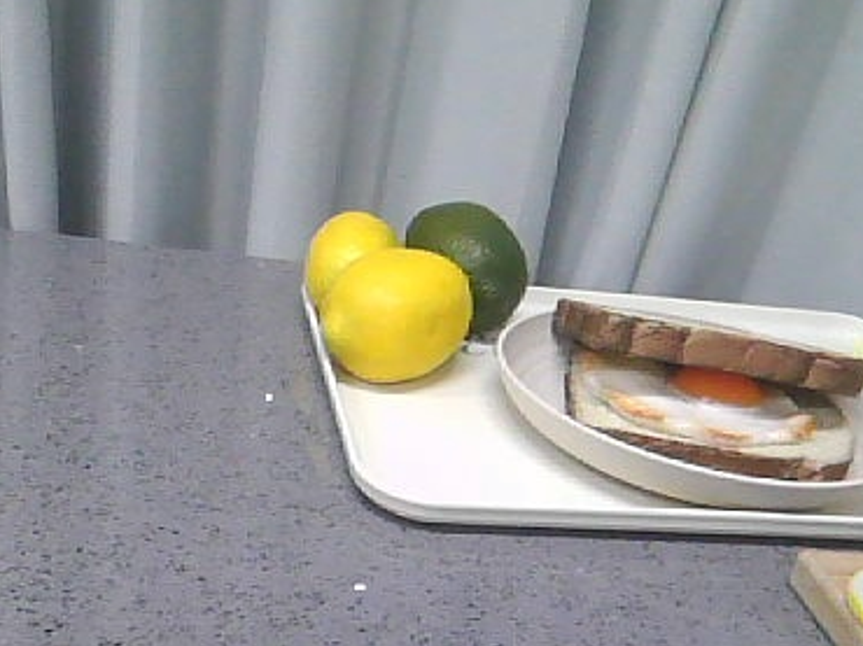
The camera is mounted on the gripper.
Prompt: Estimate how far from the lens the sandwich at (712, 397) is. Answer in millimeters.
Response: 526 mm from the camera.

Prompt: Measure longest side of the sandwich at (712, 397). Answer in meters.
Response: Looks like 0.134 m.

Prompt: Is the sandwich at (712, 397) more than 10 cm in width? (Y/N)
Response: N.

